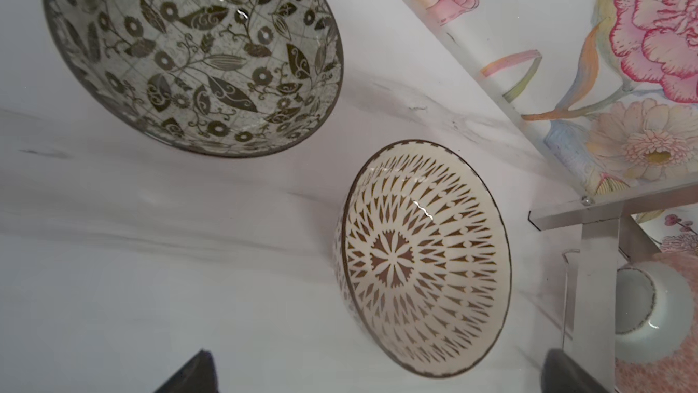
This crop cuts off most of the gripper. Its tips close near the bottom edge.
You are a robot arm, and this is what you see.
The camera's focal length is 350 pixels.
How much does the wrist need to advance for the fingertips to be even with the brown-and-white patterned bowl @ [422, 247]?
Counting only the direction the gripper points, the brown-and-white patterned bowl @ [422, 247] is ahead of the jaw tips by 12.6 centimeters.
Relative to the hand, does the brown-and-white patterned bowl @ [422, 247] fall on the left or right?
To grasp the brown-and-white patterned bowl @ [422, 247], the jaws have to slide right.
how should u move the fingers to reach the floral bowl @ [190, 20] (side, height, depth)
Measured from the fingertips in the gripper frame, the floral bowl @ [190, 20] lies 10.1 centimeters left, 7.2 centimeters up and 14.4 centimeters forward.
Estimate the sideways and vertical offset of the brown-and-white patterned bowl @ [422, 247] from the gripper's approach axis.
To line the gripper up with the brown-and-white patterned bowl @ [422, 247] in its own frame, it should move 2.9 centimeters right and 5.9 centimeters down.
